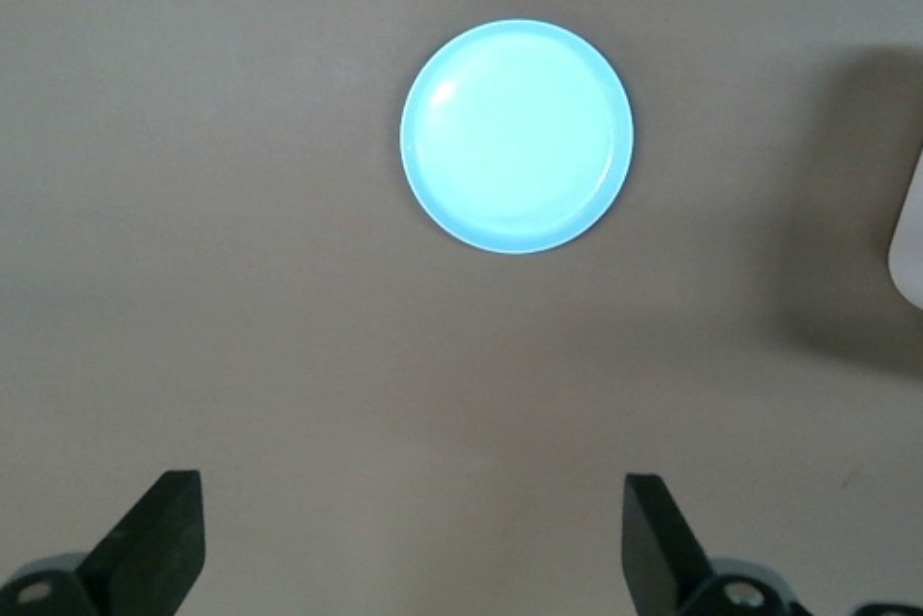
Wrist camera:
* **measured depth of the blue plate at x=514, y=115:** 58 cm.
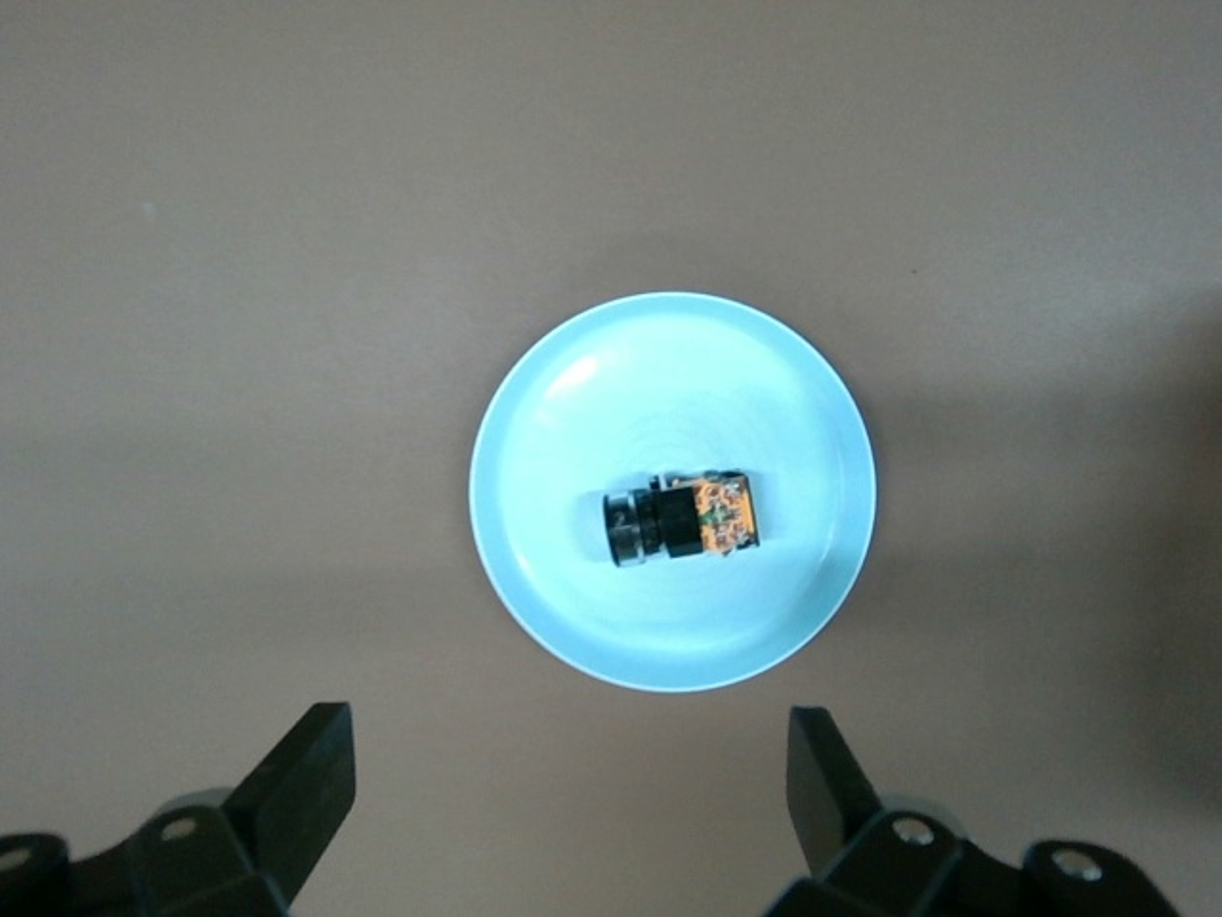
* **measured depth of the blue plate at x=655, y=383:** 35 cm.
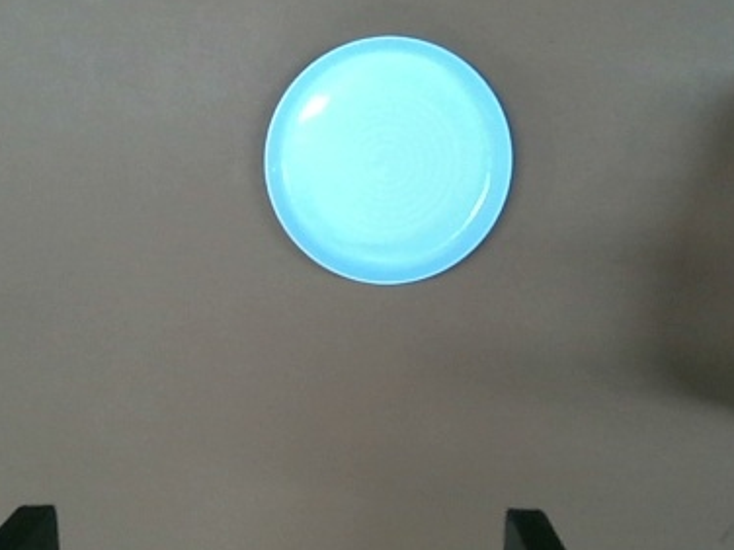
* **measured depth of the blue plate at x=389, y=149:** 58 cm.
